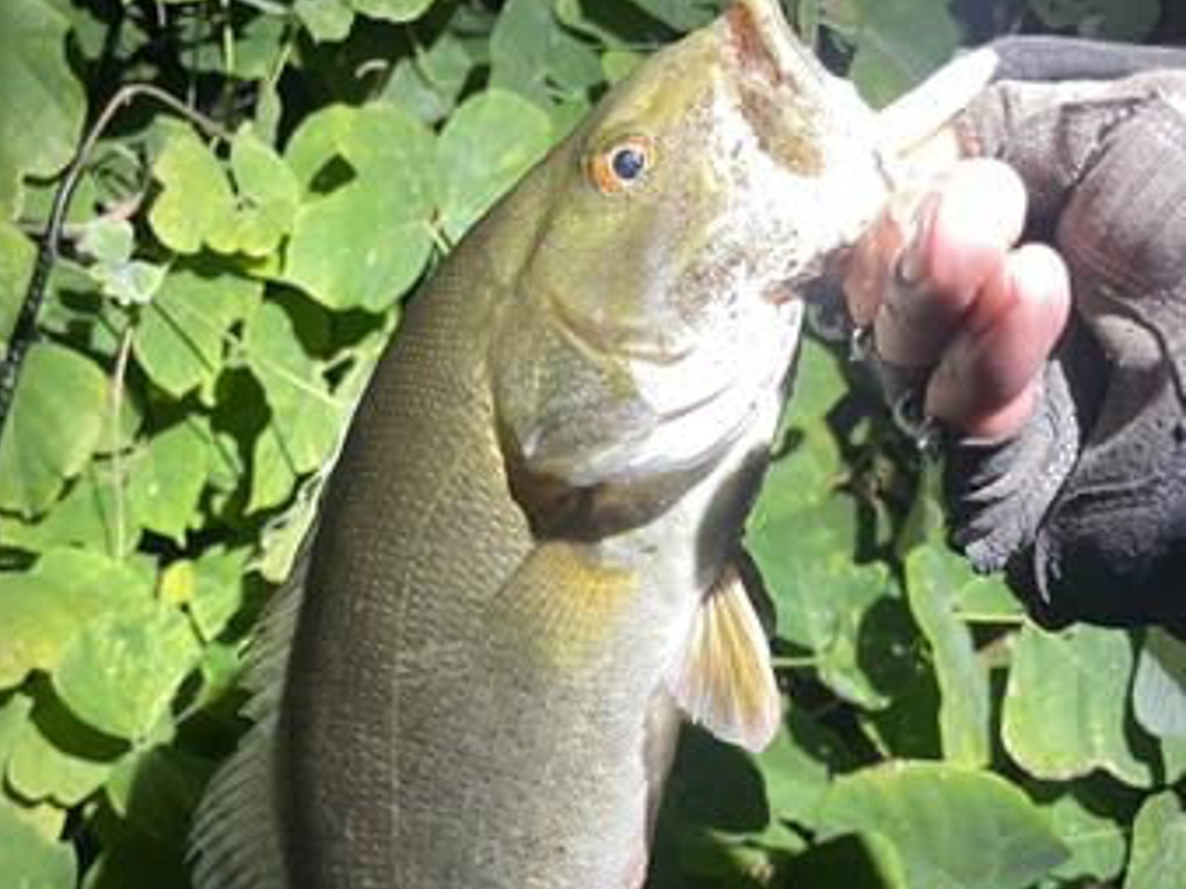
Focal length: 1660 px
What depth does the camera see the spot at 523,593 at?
About 15.5 in from the camera.
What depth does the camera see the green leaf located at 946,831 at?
About 20.7 in from the camera.
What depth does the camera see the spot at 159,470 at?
About 22.5 in from the camera.
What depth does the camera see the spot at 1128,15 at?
About 24.7 in from the camera.
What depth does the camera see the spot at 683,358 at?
About 14.8 in from the camera.
